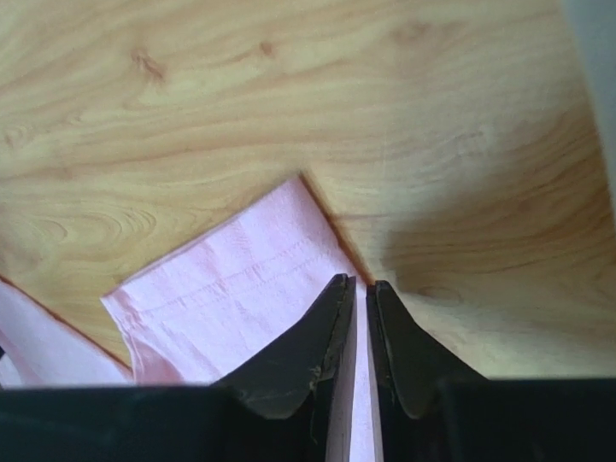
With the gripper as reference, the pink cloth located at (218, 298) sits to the left.
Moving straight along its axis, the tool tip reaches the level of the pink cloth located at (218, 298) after 2.9 cm.
